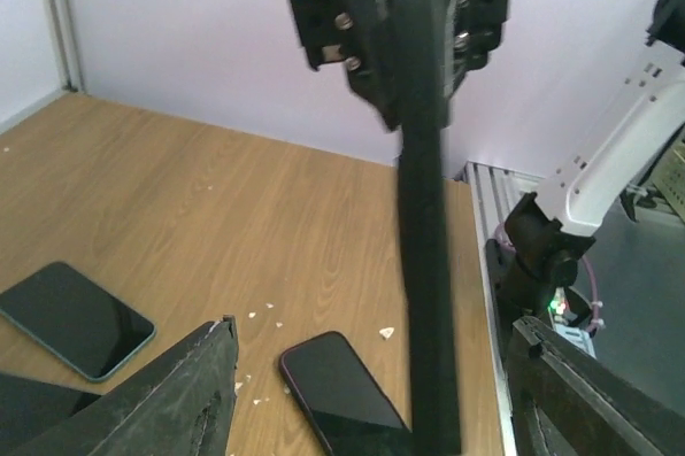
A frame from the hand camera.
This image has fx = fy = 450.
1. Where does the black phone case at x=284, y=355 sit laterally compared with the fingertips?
8.2 centimeters to the left
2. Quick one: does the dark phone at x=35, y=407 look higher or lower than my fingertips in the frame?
lower
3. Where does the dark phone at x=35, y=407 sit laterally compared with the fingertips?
27.3 centimeters to the left
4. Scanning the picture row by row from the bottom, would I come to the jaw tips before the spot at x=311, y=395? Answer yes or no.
no
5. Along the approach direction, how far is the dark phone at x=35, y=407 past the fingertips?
18.1 centimeters
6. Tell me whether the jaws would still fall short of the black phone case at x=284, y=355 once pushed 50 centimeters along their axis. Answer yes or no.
no
